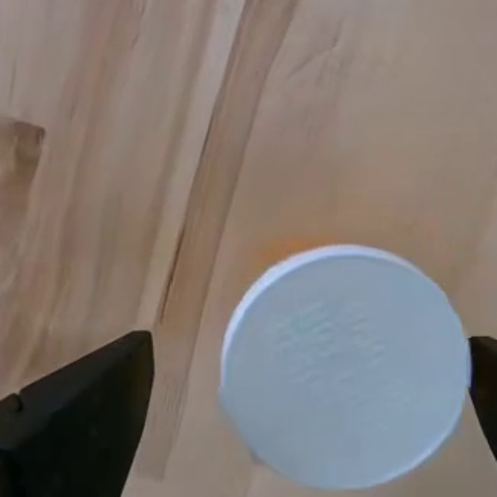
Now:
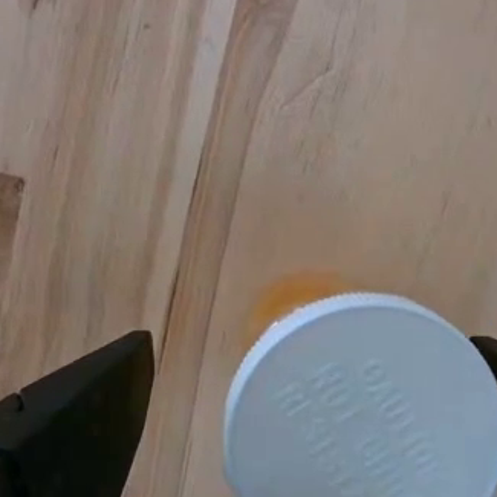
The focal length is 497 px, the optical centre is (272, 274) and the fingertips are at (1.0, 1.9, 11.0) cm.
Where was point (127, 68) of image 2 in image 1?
[147, 25]
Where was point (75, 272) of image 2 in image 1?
[88, 220]
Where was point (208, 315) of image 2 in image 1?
[211, 265]
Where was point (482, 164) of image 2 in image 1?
[474, 141]
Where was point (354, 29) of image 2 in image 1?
[361, 6]
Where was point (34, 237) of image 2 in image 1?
[51, 185]
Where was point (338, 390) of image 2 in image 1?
[323, 328]
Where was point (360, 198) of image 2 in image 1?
[358, 164]
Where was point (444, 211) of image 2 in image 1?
[435, 182]
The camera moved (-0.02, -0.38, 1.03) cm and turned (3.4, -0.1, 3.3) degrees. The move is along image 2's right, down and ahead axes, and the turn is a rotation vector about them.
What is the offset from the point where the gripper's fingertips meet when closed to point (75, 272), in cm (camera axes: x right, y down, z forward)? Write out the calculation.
Match in image 1: (88, 220)
Lens distortion: small
Without the rotation = (88, 220) rotated by (-3.4, 0.1, -3.3) degrees = (88, 260)
Shift in x = 88 - 75 = 13 px
Pixels from centre = 88 - 272 = -184 px
Depth = (focal length * move right - pixels from centre * move ahead) / shift = (497 * (-0.02) - (-184) * 1.03) / 13 = (-9.94 - (-189.52)) / 13 = 179.58 / 13 = 13.8 cm
Right of the camera = (x - centre x) * depth / focal length = (75 - 272) * 13.8 / 497 = -5.5 cm
Down from the camera = (y - centre y) * depth / focal length = (272 - 274) * 13.8 / 497 = -0.1 cm
From the fingertips = (right, down, depth) - fingertips = (-5.5, -0.1, 13.8) - (1.0, 1.9, 11.0) = (-6.5, -2.0, 2.8) cm
Between the fingers? no
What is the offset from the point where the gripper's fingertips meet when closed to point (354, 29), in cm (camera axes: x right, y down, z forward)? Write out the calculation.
Match in image 1: (361, 6)
Lens distortion: small
Without the rotation = (361, 6) rotated by (-3.4, 0.1, -3.3) degrees = (345, 38)
Shift in x = 345 - 354 = -9 px, too small to triangulate
Depth ~ 13.2 cm
Right of the camera = (x - centre x) * depth / focal length = (354 - 272) * 13.2 / 497 = 2.2 cm
Down from the camera = (y - centre y) * depth / focal length = (29 - 274) * 13.2 / 497 = -6.5 cm
From the fingertips = (right, down, depth) - fingertips = (2.2, -6.5, 13.2) - (1.0, 1.9, 11.0) = (1.2, -8.4, 2.2) cm
Between the fingers? no
